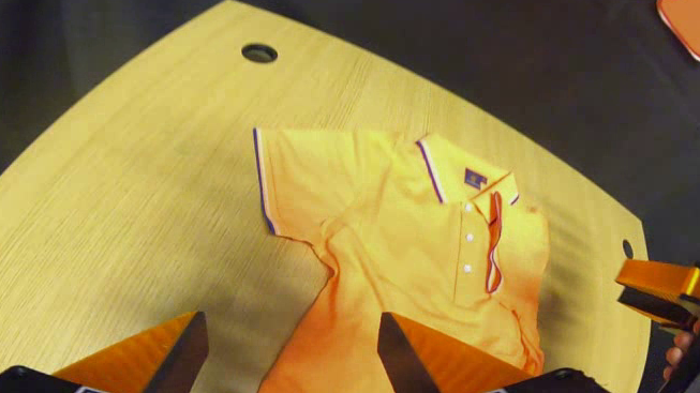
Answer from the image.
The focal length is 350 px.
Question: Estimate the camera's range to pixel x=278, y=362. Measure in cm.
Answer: About 25.8 cm.

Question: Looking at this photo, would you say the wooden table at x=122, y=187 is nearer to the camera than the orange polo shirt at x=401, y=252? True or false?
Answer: True.

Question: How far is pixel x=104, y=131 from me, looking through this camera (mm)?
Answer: About 309 mm.

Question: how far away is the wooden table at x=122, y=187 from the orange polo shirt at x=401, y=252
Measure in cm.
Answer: About 29.9 cm.

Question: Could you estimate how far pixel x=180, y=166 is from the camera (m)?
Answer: About 0.326 m.

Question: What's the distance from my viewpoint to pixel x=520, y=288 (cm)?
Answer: About 39.8 cm.

